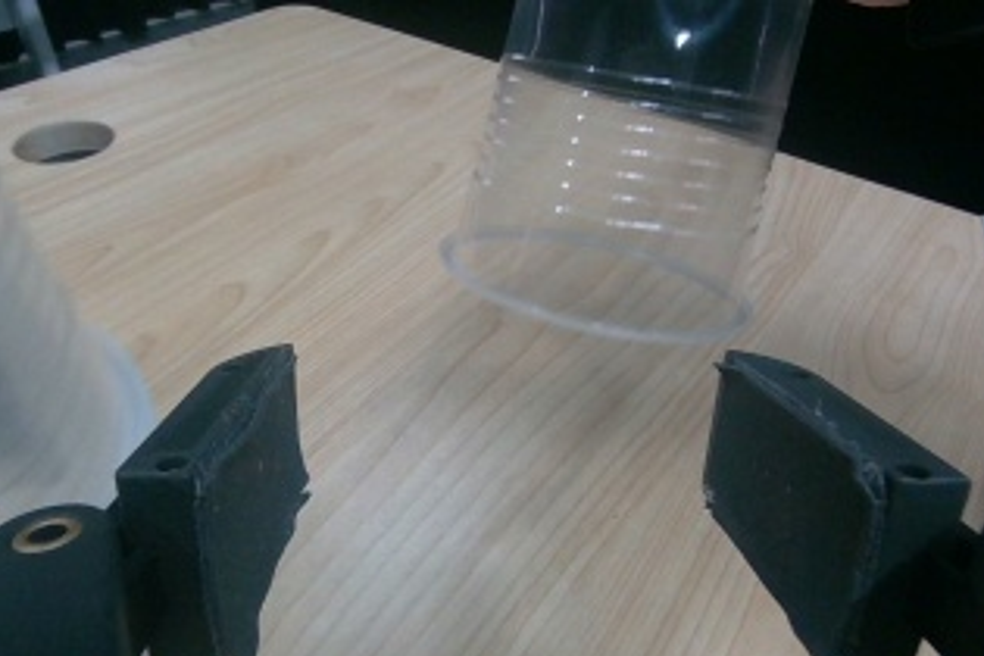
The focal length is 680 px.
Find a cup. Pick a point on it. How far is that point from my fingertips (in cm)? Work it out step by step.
Where the fingertips would meet: pixel (501, 420), depth ≈ 11.4 cm
Cup: pixel (601, 238), depth ≈ 12.7 cm
Ahead = object depth − fingertip depth = 12.7 − 11.4 = 1.3 cm
Right of the fingertips ≈ 2.0 cm
Down from the fingertips ≈ -3.3 cm
Straight-line distance = √(ahead² + right² + down²) = √(1.3² + 2.0² + (-3.3)²) = 4.1 cm
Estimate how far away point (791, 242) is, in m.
0.315
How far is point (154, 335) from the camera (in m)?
0.251
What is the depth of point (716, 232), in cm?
12.7
